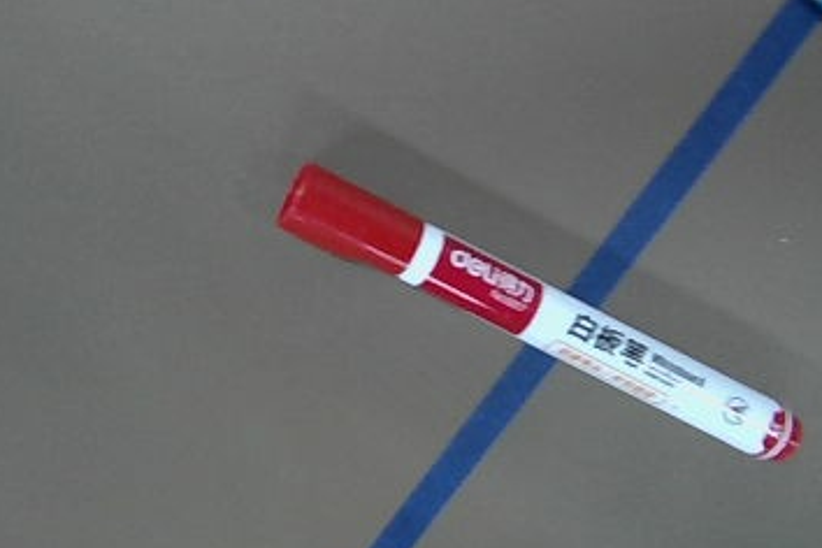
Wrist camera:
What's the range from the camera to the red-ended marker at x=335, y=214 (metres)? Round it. 0.23 metres
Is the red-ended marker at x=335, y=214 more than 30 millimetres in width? no
